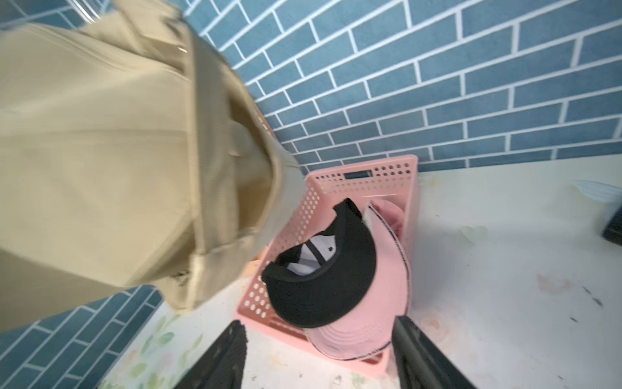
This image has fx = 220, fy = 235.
Am I, at my fingertips, closer than 30 cm to the basket near (370,175)? Write 1 for yes and 0 for no.
Answer:
0
